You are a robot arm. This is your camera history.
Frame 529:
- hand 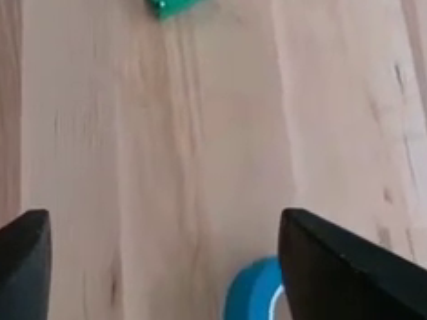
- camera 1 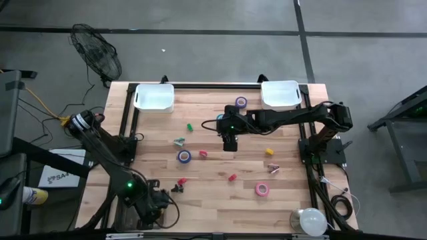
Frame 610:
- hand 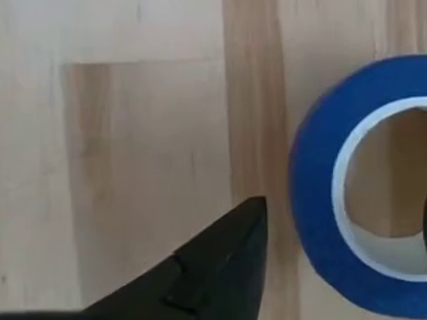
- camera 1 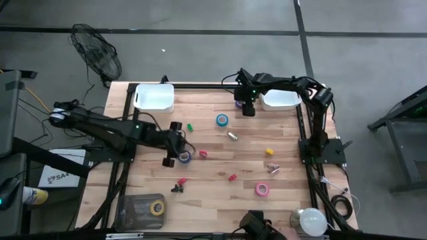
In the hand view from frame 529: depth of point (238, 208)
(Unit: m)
about 0.287 m
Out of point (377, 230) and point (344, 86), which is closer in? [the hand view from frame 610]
point (344, 86)
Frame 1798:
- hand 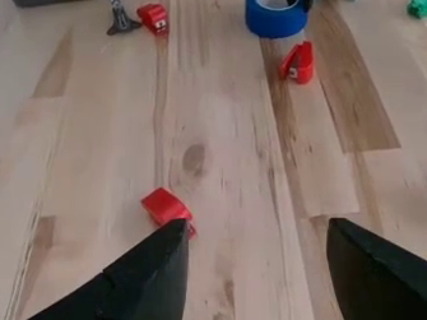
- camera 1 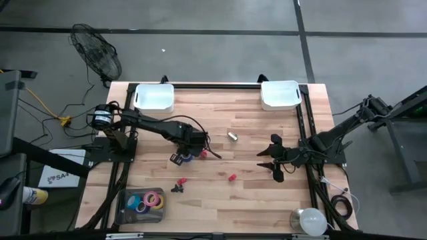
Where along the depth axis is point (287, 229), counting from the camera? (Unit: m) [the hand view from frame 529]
about 0.106 m
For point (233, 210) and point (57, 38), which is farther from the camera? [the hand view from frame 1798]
point (57, 38)
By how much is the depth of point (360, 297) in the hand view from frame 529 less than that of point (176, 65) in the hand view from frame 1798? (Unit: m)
0.302 m
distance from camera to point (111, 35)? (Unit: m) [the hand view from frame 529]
about 0.283 m
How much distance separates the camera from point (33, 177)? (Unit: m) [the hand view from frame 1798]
about 0.316 m
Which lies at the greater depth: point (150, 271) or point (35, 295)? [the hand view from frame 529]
point (150, 271)
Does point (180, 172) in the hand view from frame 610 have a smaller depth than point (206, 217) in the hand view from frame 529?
yes
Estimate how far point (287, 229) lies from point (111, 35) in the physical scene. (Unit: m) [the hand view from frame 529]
about 0.201 m
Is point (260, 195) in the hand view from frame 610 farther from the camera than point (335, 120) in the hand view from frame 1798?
no
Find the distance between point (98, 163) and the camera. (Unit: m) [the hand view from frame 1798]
about 0.319 m
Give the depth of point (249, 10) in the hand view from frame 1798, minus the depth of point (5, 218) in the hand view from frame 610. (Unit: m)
0.260 m
